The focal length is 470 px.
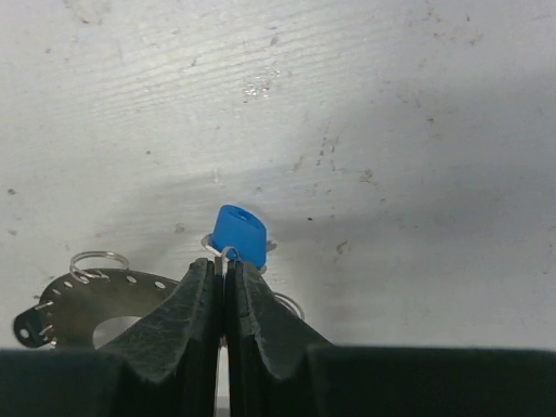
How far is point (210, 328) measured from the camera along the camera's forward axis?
110mm

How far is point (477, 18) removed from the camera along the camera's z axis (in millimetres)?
189

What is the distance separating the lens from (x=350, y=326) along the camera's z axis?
22.6cm

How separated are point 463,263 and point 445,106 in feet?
0.223

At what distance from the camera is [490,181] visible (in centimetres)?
20.3

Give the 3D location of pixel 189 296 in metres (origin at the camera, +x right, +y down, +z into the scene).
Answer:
(-0.020, 0.020, 0.106)

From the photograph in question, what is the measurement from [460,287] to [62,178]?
19.6cm

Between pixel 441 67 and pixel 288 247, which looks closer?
pixel 441 67

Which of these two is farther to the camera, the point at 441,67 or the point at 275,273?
the point at 275,273

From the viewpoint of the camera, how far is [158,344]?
0.252 feet

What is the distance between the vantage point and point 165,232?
0.228m

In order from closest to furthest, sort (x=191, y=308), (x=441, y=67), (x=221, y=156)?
(x=191, y=308), (x=441, y=67), (x=221, y=156)

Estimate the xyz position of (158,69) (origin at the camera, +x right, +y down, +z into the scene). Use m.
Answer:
(-0.054, -0.063, 0.210)

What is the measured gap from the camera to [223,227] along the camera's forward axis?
0.179 metres

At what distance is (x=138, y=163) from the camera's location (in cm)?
22.1

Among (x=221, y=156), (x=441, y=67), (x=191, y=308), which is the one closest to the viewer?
(x=191, y=308)

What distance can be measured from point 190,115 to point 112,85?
41 millimetres

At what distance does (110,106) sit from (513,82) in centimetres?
17.3

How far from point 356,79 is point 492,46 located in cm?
5.3

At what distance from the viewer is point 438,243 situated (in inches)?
8.34

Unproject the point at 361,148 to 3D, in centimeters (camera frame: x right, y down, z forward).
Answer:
(3.5, -2.6, 20.7)

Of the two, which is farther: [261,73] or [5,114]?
[5,114]

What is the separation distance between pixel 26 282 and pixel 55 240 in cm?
3.3
